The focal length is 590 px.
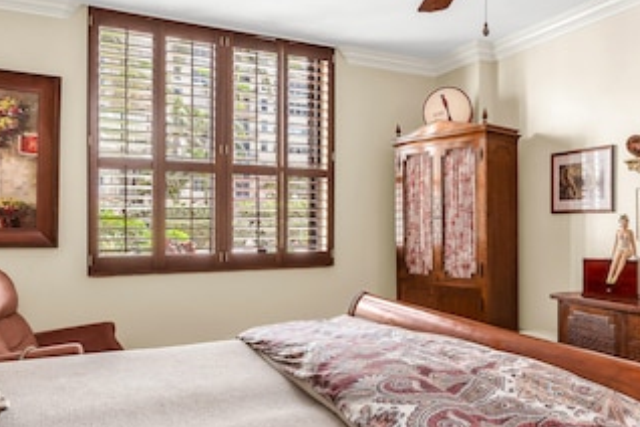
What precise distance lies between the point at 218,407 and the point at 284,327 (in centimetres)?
69

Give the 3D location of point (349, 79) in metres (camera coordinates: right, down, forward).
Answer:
(0.26, -1.07, 4.75)

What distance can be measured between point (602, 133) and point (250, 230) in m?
2.51

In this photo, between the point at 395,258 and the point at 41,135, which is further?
the point at 395,258

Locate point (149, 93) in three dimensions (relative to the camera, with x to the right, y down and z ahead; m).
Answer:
(-1.12, -0.80, 4.17)

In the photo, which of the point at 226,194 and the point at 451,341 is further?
the point at 226,194

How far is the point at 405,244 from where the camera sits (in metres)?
4.53

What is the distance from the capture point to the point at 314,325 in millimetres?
2222

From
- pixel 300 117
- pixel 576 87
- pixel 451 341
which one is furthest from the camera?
pixel 300 117

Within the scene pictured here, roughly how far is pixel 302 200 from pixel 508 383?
11.2 feet

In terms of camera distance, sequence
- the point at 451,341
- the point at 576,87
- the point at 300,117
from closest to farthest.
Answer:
the point at 451,341 → the point at 576,87 → the point at 300,117

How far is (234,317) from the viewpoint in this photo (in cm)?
434

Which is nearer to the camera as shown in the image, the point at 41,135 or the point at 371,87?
the point at 41,135

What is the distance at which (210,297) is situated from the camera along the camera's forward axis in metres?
4.27

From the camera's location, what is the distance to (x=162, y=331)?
4151 millimetres

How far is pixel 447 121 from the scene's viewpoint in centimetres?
418

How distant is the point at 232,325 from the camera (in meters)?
4.34

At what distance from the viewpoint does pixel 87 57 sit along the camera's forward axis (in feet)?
13.2

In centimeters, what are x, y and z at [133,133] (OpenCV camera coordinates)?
(-121, -52, 412)

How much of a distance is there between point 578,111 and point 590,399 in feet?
9.90

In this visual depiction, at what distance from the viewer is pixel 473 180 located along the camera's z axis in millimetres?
4000

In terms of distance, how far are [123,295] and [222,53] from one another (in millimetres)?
1798

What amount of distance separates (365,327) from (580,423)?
1.05m
